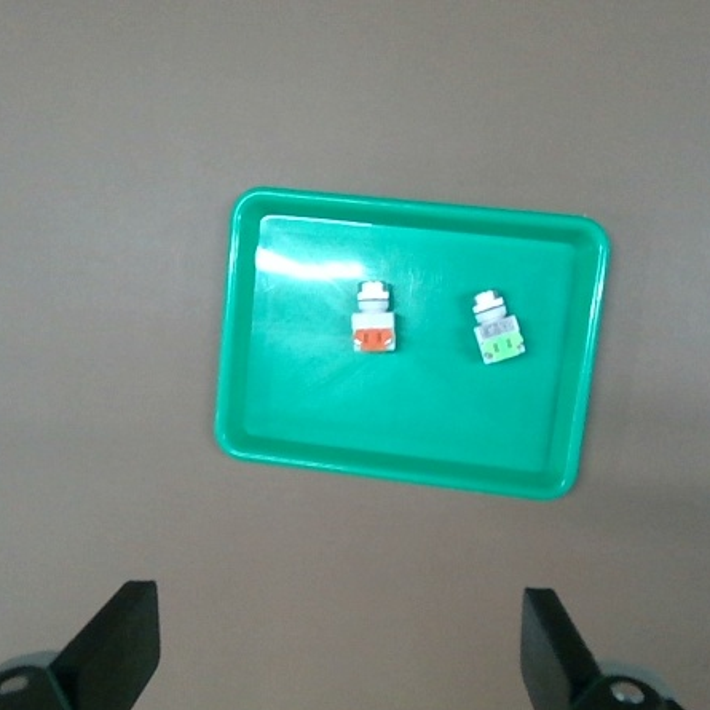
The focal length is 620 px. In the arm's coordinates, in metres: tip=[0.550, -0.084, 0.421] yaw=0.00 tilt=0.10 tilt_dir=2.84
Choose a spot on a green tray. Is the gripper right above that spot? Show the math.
Green tray: at (423, 414)
Where the gripper would land: (412, 428)
Gap right in the picture: about 0.010 m
Gap up in the picture: about 0.014 m
Picture right, in the arm's axes = (cos(yaw), sin(yaw)) = (cos(0.00), sin(0.00)) = (1.000, 0.000)
Picture up, in the arm's axes = (-sin(yaw), cos(yaw)) = (0.000, 1.000)
Move = gap right * picture right + gap up * picture up = 0.010 * (1.000, 0.000) + 0.014 * (0.000, 1.000) = (0.010, 0.014) m
New position = tip + move = (0.550, -0.084) + (0.010, 0.014) = (0.560, -0.070) m
Distance to move = sqrt(0.010^2 + 0.014^2) = 0.017 m
Lined up (within 0.02 m)? 0.017 < 0.02, so yes
